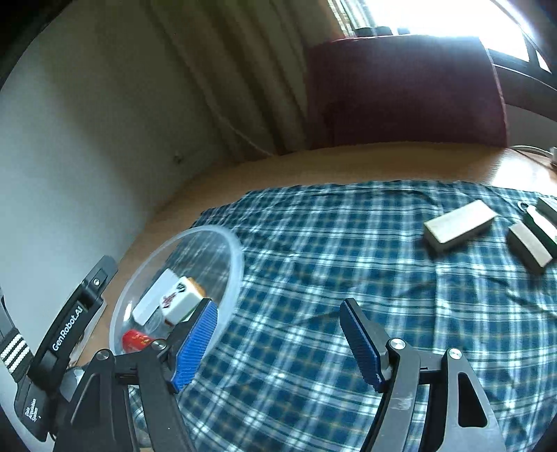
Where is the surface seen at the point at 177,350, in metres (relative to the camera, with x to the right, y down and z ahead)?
(-0.040, 0.043, 0.069)

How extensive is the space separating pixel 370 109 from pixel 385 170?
21.9cm

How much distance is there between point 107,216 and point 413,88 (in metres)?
0.805

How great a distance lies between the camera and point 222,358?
0.567 ft

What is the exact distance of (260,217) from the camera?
1.035 feet

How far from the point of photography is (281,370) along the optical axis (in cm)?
14.7

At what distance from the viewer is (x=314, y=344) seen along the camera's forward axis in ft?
0.504

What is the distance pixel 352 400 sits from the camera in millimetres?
109

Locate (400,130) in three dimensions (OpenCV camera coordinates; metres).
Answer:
(0.266, -0.243, 0.368)

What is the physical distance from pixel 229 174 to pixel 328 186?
0.321 metres

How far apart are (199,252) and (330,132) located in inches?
17.11

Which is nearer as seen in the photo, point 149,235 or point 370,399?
point 370,399

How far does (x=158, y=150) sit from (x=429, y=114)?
2.398 feet

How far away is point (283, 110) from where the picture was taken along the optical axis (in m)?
0.554

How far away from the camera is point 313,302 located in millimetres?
183

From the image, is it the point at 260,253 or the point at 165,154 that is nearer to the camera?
the point at 260,253

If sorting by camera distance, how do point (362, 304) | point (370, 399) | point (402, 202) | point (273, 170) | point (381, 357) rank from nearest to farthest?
point (381, 357) < point (370, 399) < point (362, 304) < point (402, 202) < point (273, 170)

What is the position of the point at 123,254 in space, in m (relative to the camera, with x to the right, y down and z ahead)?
(-0.446, 0.039, 0.490)

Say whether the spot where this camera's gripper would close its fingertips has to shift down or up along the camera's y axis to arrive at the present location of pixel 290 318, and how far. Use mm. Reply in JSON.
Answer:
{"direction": "down", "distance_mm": 32}

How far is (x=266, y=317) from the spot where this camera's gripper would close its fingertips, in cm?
7.2

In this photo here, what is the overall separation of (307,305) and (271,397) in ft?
0.287

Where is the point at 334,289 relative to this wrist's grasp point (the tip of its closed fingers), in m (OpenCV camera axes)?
(0.048, 0.007, 0.055)

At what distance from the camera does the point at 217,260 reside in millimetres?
284

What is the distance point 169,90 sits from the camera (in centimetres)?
50.8

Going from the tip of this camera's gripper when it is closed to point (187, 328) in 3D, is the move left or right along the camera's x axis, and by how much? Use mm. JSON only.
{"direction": "left", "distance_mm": 43}

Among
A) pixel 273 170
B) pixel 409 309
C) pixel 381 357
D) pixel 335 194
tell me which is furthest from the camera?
pixel 273 170

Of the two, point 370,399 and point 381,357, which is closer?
point 381,357
